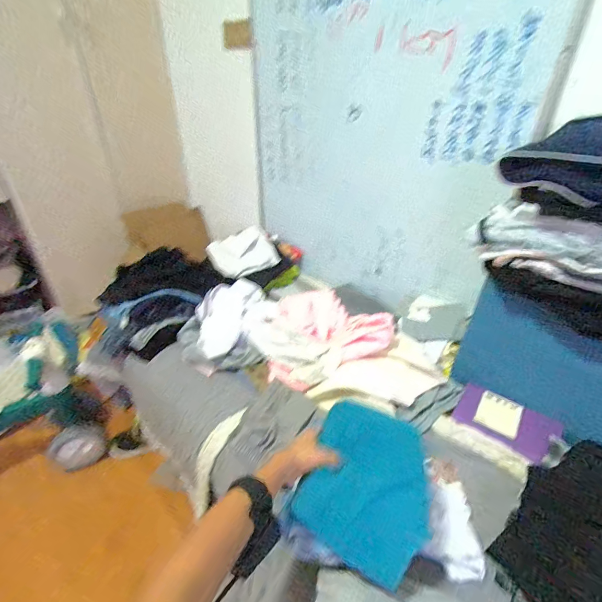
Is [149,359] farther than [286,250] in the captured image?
No

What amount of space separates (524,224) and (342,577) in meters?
0.644

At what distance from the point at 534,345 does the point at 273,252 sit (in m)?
0.802

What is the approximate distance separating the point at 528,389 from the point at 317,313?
50.1 cm

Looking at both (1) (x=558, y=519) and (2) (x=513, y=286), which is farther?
(2) (x=513, y=286)

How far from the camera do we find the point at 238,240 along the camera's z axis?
126.8 centimetres

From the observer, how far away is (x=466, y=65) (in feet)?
2.521

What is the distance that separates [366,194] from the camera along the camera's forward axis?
1125 millimetres

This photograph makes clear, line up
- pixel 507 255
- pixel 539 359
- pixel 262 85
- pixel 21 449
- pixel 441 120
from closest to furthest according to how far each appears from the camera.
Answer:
pixel 507 255
pixel 539 359
pixel 441 120
pixel 262 85
pixel 21 449

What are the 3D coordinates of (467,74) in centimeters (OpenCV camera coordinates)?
(37.0, -50.3, 77.5)

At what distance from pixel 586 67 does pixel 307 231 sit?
87.5cm

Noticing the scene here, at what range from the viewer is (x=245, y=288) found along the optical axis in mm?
1024

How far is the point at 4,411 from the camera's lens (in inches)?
41.15

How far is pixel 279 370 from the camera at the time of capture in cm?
83.3

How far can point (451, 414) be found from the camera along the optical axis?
732 mm

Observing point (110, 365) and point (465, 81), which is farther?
point (110, 365)

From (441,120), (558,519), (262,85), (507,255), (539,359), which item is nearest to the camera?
(558,519)

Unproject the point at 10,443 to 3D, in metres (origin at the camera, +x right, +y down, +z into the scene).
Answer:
(-1.101, 0.539, 1.320)

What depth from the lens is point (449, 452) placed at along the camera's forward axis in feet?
2.226

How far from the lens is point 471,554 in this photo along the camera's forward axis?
518 millimetres

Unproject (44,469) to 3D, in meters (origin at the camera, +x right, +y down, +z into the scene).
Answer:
(-0.850, 0.557, 1.156)

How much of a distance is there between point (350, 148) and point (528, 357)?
2.519ft

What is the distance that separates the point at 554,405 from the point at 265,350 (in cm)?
64.6
